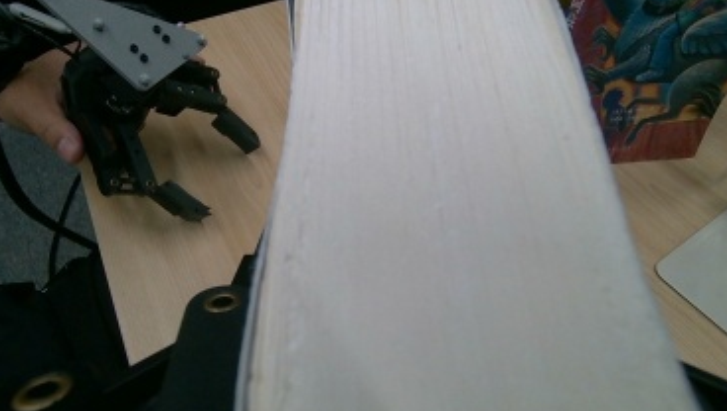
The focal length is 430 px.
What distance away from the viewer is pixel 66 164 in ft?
3.673

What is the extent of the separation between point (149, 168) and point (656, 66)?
1.244 feet

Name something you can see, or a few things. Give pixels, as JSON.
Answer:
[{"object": "pale page block", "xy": [449, 218]}]

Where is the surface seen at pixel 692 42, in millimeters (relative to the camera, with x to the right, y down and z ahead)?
(237, -118, 318)

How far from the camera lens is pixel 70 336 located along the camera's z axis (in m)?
0.329

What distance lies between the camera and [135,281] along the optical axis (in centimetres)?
28.8

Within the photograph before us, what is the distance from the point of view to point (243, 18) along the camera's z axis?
0.492 meters

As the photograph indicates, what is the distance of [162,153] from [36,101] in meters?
0.097

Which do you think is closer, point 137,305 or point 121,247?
point 137,305

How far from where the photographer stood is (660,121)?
14.47 inches

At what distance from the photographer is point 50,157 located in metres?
1.137

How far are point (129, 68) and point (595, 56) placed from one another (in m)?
0.305

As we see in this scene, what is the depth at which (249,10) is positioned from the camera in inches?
19.76

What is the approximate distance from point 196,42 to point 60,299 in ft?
0.825

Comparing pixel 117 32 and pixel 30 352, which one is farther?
pixel 30 352

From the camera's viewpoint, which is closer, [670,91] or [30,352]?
[30,352]

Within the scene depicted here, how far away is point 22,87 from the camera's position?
29.0 centimetres

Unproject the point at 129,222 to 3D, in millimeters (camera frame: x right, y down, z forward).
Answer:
(-178, 13, 316)
